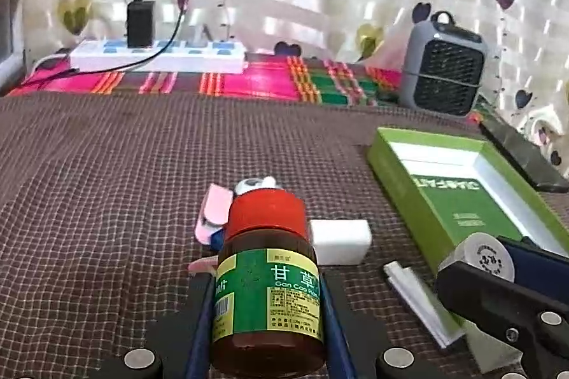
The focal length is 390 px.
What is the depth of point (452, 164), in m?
0.394
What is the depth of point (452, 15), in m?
0.578
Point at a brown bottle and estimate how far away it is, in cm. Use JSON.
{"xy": [266, 331], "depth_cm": 8.6}
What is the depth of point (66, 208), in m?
0.271
